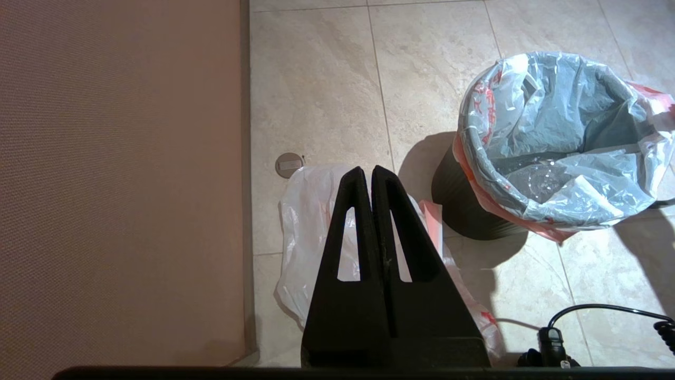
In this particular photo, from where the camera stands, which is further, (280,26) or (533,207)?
(280,26)

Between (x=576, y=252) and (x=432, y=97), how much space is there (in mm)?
452

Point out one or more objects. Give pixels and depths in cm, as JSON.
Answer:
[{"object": "bin", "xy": [464, 210], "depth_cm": 61.3}]

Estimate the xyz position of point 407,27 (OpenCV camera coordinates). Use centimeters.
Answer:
(18.7, -44.0, 90.8)

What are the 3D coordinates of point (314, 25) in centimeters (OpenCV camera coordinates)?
(-5.9, -44.1, 89.7)

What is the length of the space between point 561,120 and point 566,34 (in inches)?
22.81

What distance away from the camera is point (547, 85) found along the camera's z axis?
0.505 meters

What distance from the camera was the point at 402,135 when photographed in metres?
0.782

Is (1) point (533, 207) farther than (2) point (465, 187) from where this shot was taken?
No

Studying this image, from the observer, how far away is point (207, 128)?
490 mm

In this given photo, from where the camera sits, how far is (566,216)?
395 millimetres

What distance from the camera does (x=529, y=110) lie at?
1.683 feet

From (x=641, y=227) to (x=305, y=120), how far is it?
0.746m

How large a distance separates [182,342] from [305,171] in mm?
379

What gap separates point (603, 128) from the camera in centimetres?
50.4

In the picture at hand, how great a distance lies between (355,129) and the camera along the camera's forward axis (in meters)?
0.782

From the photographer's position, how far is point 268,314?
626 mm

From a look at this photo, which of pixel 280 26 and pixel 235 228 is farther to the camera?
pixel 280 26
